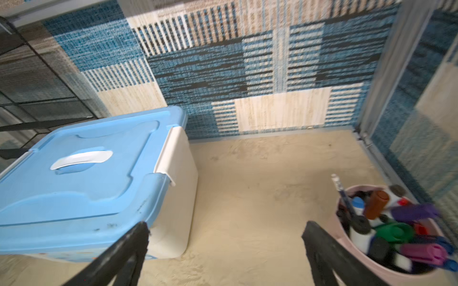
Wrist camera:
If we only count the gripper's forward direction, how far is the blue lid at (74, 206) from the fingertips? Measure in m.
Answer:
Around 0.087 meters
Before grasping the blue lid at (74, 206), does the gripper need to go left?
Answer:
Yes
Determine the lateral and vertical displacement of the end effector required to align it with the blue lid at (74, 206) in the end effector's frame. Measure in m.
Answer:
Left: 0.190 meters / down: 0.072 meters
